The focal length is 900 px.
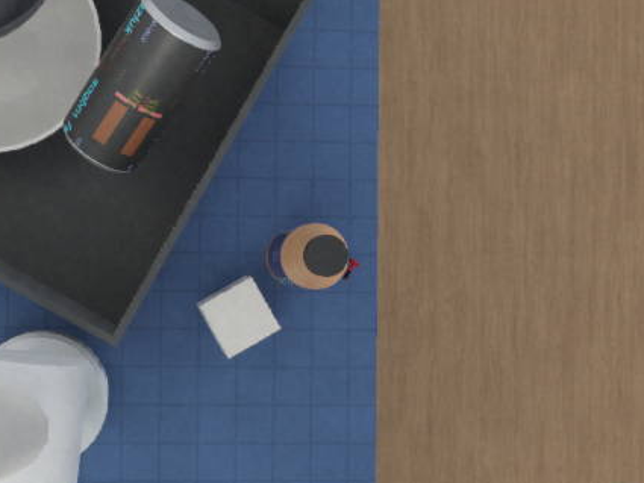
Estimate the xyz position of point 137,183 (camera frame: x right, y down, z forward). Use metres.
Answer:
(-0.155, -0.049, 0.746)

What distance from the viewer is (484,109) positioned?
160.0 centimetres

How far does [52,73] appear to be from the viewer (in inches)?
28.68

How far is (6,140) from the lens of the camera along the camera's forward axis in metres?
0.694

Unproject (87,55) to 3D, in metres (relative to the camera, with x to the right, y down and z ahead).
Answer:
(-0.188, -0.150, 0.706)

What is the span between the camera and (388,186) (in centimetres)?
156.4

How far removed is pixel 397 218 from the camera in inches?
61.65

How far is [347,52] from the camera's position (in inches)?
31.02

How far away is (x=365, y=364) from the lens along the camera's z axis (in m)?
0.784

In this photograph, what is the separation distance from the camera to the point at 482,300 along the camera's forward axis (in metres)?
1.591

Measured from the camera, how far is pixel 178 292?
75.4 centimetres
